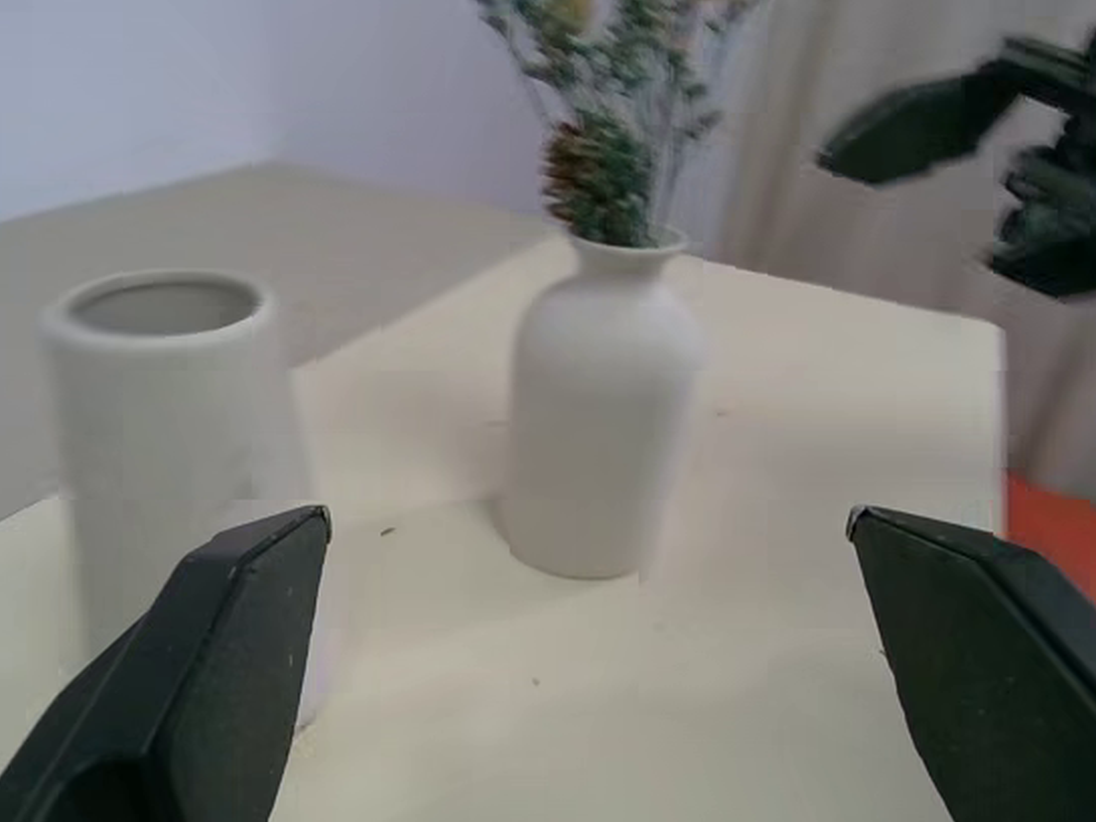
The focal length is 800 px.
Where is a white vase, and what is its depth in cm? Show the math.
Position in the image: (611, 351)
Endpoints: (512, 395), (687, 411)
Size in the image = sqrt((687 - 512)^2 + (411 - 395)^2) = 176 px
Actual size: about 6.8 cm
Distance = focal length * actual size / size in the image = 800 * 6.8 / 176 = 30.9 cm
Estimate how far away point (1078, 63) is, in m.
0.232
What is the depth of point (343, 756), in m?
0.261
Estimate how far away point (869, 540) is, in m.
0.101
